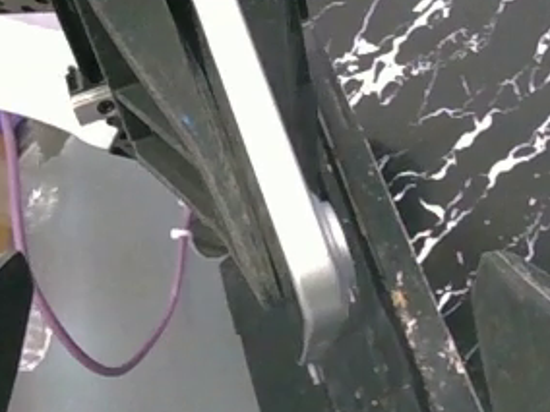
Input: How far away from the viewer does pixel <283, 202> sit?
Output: approximately 6.1 in
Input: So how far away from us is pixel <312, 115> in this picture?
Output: approximately 9.3 in
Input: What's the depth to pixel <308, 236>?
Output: approximately 6.0 in
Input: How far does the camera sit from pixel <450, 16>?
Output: approximately 21.9 in
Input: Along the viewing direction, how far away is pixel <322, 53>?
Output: approximately 25.2 in
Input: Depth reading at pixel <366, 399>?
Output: approximately 20.5 in
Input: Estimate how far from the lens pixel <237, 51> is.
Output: approximately 6.5 in
